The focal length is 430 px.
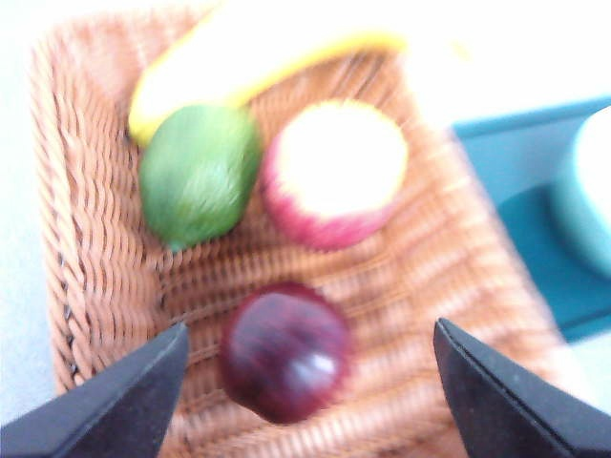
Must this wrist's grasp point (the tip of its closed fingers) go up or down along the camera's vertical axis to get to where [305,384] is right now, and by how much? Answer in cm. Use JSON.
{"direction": "down", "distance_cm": 3.0}

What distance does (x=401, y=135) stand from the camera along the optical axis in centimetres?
24.6

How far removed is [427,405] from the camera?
0.732ft

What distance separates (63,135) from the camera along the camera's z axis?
207 mm

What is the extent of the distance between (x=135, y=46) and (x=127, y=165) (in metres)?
0.069

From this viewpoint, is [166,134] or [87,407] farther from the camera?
[166,134]

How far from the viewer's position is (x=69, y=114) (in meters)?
0.217

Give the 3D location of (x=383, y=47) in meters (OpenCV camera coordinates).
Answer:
(0.038, -0.099, 0.236)

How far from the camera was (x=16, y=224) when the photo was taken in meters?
0.246

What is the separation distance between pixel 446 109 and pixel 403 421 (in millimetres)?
220

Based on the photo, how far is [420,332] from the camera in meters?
0.237

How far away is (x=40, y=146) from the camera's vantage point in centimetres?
19.9

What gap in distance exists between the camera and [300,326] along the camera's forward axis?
0.170m

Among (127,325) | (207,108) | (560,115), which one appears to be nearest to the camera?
(127,325)

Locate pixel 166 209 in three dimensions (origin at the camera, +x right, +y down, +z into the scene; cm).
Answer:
(-6.9, -1.0, 20.5)

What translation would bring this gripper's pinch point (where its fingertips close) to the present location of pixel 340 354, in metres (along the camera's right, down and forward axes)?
(0.010, 0.019, 0.047)

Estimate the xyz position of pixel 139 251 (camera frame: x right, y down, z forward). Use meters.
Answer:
(-0.090, 0.011, 0.227)

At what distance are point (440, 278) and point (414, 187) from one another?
0.051m

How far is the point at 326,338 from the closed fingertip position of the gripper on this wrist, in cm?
4.9

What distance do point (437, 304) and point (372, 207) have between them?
6.8 cm

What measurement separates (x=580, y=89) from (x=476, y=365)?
0.342 meters

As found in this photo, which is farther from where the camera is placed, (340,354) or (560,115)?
(560,115)

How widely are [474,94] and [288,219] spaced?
0.691ft

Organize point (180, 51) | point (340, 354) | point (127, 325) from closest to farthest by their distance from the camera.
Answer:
point (340, 354), point (127, 325), point (180, 51)

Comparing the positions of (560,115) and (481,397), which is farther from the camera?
(560,115)

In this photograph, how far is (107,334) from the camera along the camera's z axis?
0.593ft

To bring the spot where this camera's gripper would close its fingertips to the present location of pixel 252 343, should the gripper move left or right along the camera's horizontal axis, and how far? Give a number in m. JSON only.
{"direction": "left", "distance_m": 0.025}
